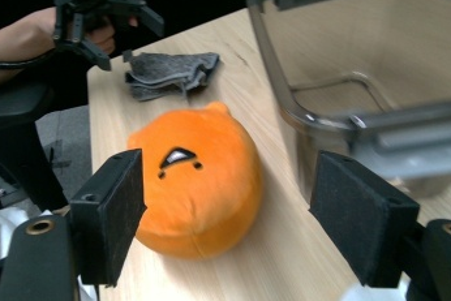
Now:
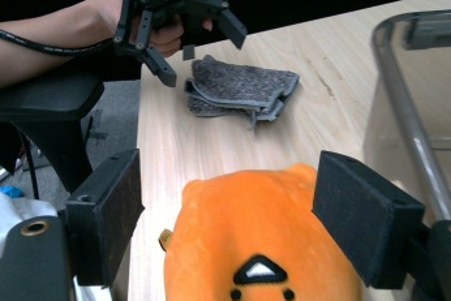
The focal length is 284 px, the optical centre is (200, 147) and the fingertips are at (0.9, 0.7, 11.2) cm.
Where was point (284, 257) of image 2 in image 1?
[195, 145]
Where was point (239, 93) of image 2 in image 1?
[167, 70]
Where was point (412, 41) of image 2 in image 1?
[279, 3]
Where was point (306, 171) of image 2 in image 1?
[218, 105]
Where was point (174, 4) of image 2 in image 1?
[100, 7]
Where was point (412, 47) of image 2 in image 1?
[282, 8]
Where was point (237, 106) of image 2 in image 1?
[168, 82]
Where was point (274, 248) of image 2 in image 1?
[187, 142]
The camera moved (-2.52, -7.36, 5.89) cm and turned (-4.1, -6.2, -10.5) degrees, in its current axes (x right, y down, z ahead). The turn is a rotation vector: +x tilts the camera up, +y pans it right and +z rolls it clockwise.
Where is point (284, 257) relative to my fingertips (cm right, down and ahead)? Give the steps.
Match in image 1: (195, 145)
Lens distortion: small
With the camera's turn undone = (195, 145) rotated by (4.1, 6.2, 10.5) degrees = (228, 127)
Disparity in y = 127 − 257 = -130 px
Pixels from centre = 127 − 147 = -20 px
Depth = (focal length × move down − pixels from centre × move ahead) / disparity = (284 × (-7.36) − (-20) × 5.89) / (-130) = (-2090.24 − (-117.8)) / (-130) = -1972.44 / (-130) = 15.2 cm
Right of the camera = (x − centre x) × depth / focal length = (284 − 200) × 15.2 / 284 = 4.5 cm
Down from the camera = (y − centre y) × depth / focal length = (257 − 147) × 15.2 / 284 = 5.9 cm
Offset = (right, down, depth) − fingertips = (4.5, 5.9, 15.2) − (0.9, 0.7, 11.2) = (3.6, 5.2, 4.0) cm
Would closing now pinch that exact spot? no
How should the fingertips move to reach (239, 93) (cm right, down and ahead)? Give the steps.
Match in image 1: (167, 70)
Lens distortion: small
With the camera's turn undone = (167, 70) rotated by (4.1, 6.2, 10.5) degrees = (214, 46)
Disparity in y = 46 − 93 = -47 px
Pixels from centre = 46 − 147 = -101 px
Depth = (focal length × move down − pixels from centre × move ahead) / disparity = (284 × (-7.36) − (-101) × 5.89) / (-47) = (-2090.24 − (-594.89)) / (-47) = -1495.35 / (-47) = 31.8 cm
Right of the camera = (x − centre x) × depth / focal length = (239 − 200) × 31.8 / 284 = 4.4 cm
Down from the camera = (y − centre y) × depth / focal length = (93 − 147) × 31.8 / 284 = -6.0 cm
Offset = (right, down, depth) − fingertips = (4.4, -6.0, 31.8) − (0.9, 0.7, 11.2) = (3.5, -6.7, 20.6) cm
Would closing now pinch that exact spot? no
